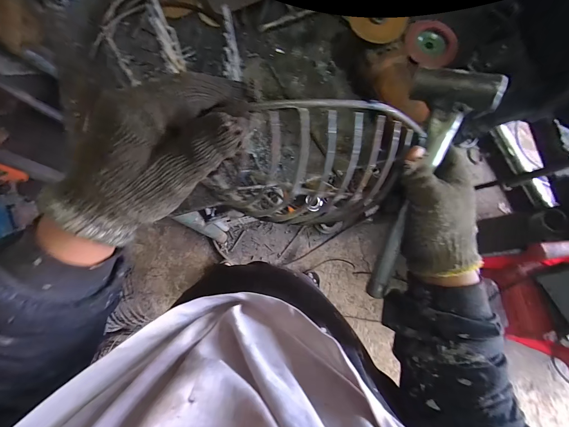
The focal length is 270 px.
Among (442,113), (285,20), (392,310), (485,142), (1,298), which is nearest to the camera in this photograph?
(1,298)

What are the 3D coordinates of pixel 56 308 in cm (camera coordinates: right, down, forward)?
(-16.6, 6.9, 19.7)

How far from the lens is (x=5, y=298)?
182mm

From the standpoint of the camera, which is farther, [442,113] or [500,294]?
[500,294]

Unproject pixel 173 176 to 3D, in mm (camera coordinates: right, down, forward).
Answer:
(-73, -25, 179)

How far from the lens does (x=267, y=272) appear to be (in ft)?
1.210

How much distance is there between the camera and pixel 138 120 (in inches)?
6.68

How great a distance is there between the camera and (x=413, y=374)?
0.956 feet

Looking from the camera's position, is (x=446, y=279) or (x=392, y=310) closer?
(x=446, y=279)

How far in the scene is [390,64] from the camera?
0.400 meters

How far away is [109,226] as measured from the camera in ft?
0.615

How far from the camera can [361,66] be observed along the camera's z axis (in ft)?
1.402

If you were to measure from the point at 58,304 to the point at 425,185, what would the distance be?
309 millimetres

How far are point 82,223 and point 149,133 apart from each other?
7.4 centimetres

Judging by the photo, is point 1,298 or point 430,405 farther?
point 430,405

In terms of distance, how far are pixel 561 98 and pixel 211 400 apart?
58.6 centimetres

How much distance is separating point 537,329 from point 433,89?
1.330 meters

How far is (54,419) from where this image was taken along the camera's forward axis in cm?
15.6

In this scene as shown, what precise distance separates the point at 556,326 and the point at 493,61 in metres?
1.143

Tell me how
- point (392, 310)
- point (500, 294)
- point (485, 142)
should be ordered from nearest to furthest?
1. point (392, 310)
2. point (500, 294)
3. point (485, 142)

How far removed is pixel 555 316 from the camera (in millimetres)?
1016

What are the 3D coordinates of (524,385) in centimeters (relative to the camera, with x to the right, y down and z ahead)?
(109.9, 78.6, 124.1)
